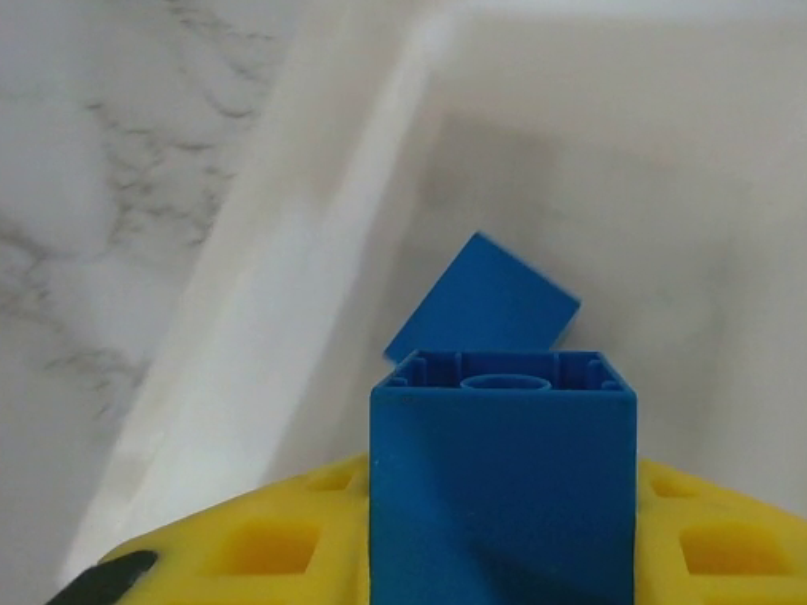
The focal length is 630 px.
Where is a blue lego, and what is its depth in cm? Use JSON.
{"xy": [503, 452], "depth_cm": 7.2}
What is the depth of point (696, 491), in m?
0.079
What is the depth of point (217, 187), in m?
0.202
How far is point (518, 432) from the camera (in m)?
0.072
